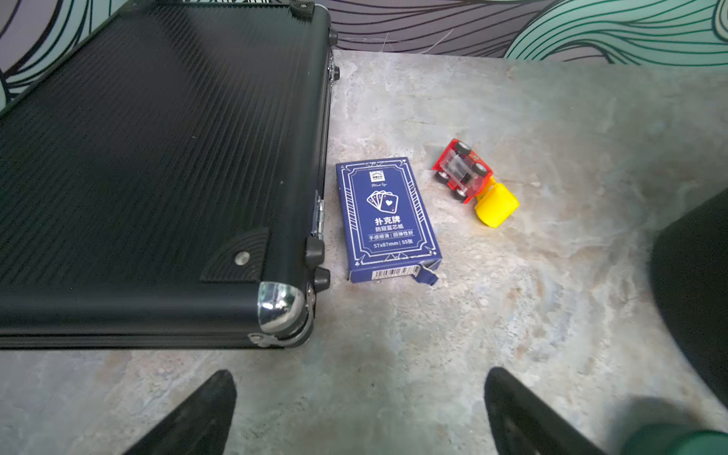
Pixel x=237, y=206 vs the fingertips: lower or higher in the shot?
higher
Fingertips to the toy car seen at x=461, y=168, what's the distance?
16.4 cm
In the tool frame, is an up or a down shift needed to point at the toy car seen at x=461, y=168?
up
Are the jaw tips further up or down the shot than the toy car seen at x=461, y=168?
down
